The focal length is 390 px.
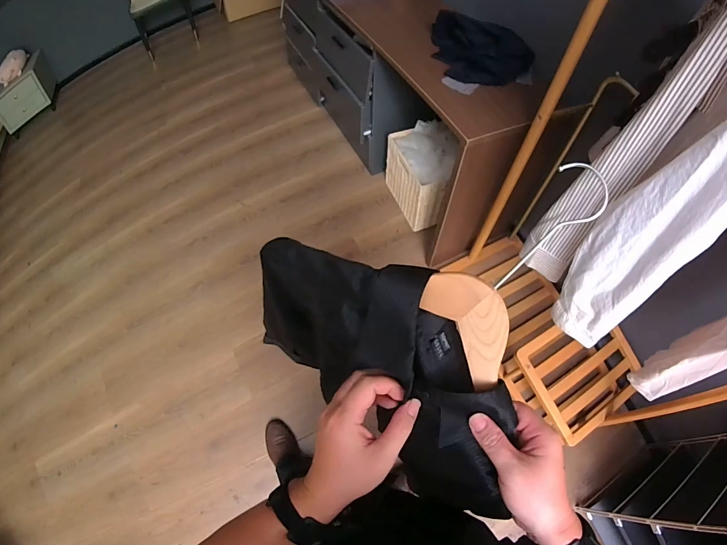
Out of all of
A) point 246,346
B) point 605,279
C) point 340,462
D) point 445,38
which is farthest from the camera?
point 246,346

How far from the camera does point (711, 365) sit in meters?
0.470

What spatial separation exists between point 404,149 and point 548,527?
1.279 metres

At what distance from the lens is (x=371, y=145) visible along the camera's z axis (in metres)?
1.464

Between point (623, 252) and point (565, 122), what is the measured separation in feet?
2.166

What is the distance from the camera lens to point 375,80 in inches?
47.44

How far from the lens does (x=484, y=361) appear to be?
0.323 metres

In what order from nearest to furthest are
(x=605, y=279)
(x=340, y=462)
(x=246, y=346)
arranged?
(x=340, y=462)
(x=605, y=279)
(x=246, y=346)

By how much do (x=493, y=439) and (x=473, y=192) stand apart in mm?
926

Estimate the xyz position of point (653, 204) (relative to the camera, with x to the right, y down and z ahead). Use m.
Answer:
(0.372, -0.097, 0.402)

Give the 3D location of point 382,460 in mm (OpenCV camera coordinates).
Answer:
(13, 169, 325)

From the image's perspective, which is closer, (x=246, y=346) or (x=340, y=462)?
(x=340, y=462)

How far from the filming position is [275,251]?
0.402 m

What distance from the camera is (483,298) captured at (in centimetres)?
32.0

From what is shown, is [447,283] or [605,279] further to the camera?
[605,279]

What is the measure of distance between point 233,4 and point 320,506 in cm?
277.9

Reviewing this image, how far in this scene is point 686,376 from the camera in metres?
0.533

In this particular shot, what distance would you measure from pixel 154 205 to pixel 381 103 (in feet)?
3.630

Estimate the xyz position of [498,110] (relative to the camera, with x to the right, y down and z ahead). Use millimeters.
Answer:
(340, -434, 924)

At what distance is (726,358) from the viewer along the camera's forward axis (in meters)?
0.441

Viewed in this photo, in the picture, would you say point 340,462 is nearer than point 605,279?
Yes

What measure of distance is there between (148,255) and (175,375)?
1.808 feet

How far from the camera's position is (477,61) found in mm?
932
